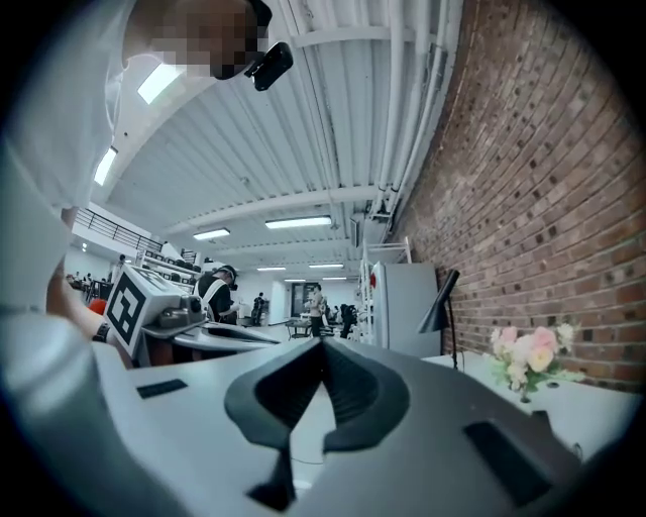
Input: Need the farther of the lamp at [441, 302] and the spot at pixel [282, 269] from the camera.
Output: the spot at pixel [282, 269]
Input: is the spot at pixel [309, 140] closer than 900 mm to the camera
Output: no
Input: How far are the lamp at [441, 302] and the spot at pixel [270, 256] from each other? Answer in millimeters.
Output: 4536 mm
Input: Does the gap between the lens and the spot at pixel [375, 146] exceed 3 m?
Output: no
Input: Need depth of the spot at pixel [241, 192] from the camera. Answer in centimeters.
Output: 231.6 cm
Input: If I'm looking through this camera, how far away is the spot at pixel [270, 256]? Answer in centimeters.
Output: 450.7 cm
